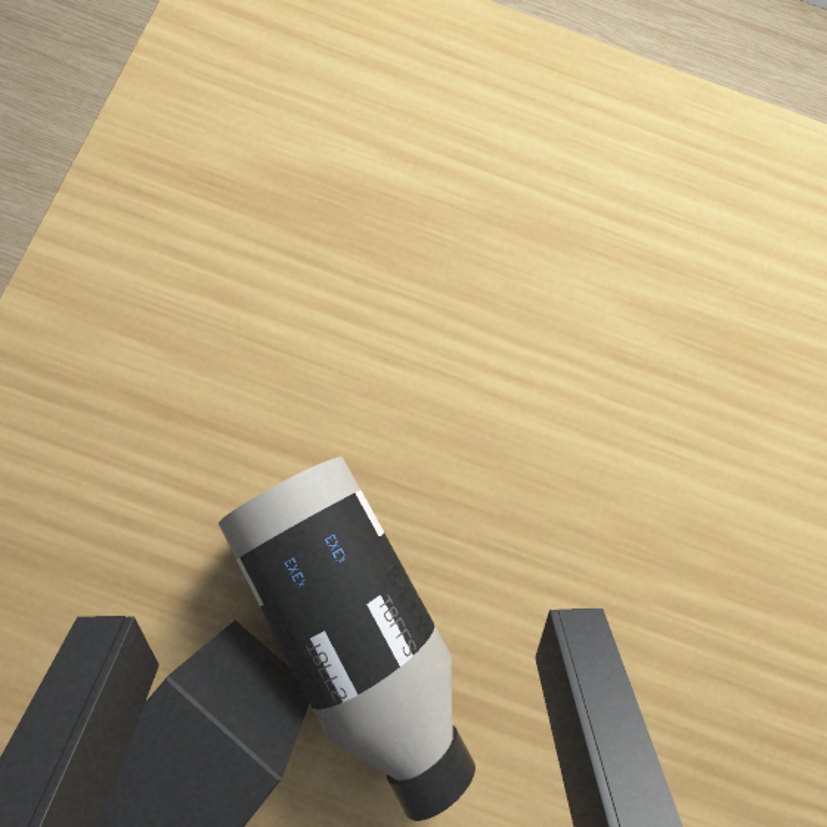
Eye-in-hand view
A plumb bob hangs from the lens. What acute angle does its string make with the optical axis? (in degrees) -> approx. 10 deg
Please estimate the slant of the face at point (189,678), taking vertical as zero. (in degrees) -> approx. 0 deg
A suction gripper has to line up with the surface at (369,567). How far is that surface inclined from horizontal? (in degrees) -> approx. 40 deg
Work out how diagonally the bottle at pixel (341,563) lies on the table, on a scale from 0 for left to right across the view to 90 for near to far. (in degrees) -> approx. 60 deg
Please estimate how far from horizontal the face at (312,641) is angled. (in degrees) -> approx. 24 deg
